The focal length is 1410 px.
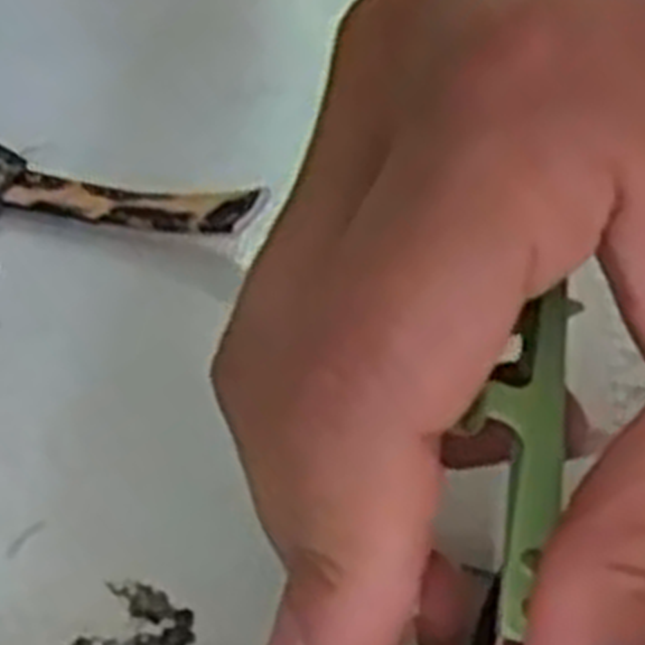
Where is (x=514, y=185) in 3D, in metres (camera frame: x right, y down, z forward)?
(0.020, -0.014, 0.151)

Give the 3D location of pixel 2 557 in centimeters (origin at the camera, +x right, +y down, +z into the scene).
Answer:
(-4.8, 3.5, 20.5)

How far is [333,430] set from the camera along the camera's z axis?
150mm

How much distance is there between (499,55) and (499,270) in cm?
2.2

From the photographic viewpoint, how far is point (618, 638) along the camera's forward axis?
166mm

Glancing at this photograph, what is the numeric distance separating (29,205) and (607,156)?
0.15m

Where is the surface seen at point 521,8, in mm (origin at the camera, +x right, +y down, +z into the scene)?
(21, -33, 154)

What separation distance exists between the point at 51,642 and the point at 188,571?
0.02m

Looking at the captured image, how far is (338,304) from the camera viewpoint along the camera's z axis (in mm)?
151

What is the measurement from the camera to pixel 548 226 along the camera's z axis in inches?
6.05

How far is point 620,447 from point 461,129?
0.152 feet

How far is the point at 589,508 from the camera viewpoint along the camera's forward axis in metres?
0.17

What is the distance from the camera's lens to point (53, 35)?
1.154 feet

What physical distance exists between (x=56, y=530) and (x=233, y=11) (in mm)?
198

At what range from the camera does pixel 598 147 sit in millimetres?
153

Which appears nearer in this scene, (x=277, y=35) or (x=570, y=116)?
(x=570, y=116)

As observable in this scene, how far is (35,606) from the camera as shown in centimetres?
19.8

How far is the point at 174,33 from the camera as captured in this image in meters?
0.36
